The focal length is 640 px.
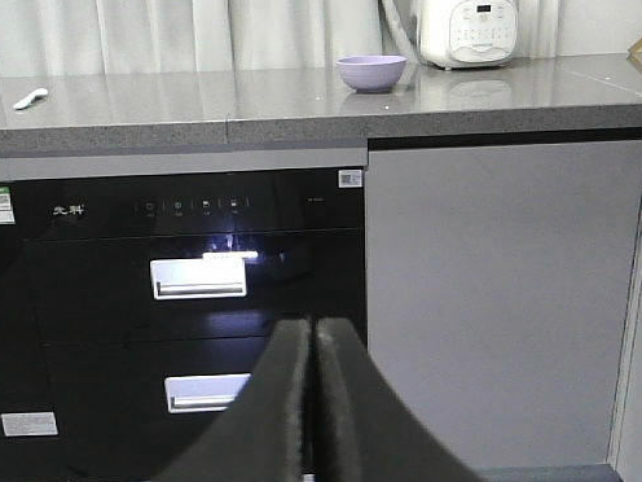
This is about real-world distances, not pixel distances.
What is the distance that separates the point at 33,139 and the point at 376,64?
59.5cm

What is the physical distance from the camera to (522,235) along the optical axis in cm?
112.5

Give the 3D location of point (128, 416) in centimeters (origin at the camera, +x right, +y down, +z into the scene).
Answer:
(-36.8, 33.5, 126.7)

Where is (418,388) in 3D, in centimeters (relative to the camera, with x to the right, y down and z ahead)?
(18.4, 27.7, 125.0)

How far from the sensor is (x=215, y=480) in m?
0.071

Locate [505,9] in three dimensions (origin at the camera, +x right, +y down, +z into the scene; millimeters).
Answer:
(396, -498, 1385)

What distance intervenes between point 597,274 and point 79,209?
90.0 centimetres

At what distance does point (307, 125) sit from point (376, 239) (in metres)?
0.236

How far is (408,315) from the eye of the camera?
118.7 cm

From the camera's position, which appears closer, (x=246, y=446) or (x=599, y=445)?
(x=246, y=446)

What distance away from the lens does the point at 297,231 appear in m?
1.122

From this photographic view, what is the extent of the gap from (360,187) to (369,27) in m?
0.666

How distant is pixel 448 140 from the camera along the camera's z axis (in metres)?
1.060

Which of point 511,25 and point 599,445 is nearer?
point 599,445

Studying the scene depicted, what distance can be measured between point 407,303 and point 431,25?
67.2cm

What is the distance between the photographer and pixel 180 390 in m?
1.247

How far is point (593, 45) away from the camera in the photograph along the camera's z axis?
5.320ft

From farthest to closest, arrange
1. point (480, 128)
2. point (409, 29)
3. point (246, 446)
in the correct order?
point (409, 29) → point (480, 128) → point (246, 446)

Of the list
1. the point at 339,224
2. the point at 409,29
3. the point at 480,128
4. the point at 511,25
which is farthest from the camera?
the point at 409,29

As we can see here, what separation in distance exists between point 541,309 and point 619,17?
2.818 ft

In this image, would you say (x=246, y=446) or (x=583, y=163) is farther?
(x=583, y=163)

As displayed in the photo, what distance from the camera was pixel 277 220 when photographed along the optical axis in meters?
1.114

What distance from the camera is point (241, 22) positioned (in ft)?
5.255
